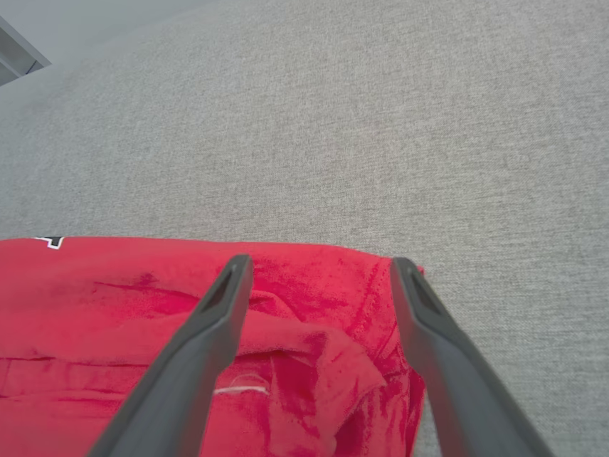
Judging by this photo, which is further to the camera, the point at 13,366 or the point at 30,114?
the point at 30,114

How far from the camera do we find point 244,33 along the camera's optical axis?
303 millimetres

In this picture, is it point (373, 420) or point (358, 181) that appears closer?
point (373, 420)

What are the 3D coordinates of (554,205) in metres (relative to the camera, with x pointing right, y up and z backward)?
(0.111, 0.010, -0.153)

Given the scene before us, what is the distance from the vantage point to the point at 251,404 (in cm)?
15.1

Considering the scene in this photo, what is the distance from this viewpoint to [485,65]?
200mm

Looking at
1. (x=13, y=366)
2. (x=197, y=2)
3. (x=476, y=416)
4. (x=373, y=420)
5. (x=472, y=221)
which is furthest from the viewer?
(x=197, y=2)

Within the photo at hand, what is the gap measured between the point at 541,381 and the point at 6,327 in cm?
29.0

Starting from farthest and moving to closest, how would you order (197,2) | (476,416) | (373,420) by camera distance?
(197,2) → (373,420) → (476,416)

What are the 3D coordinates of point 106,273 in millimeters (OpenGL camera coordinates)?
(-112, -26, -197)

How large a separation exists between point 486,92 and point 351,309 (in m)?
0.141

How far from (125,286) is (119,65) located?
270 mm

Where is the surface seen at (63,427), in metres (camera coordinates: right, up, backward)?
(-0.126, -0.104, -0.178)

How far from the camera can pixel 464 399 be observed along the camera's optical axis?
0.064m

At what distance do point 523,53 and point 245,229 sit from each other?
187 millimetres

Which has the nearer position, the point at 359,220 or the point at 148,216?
the point at 359,220

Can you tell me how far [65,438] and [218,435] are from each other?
0.308 feet

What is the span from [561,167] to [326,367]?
0.140 m

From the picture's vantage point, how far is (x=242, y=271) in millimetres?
98

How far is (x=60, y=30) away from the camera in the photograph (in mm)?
685

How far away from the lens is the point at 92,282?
7.97 inches

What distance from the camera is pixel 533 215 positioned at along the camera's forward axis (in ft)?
0.507

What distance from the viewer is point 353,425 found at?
133 millimetres
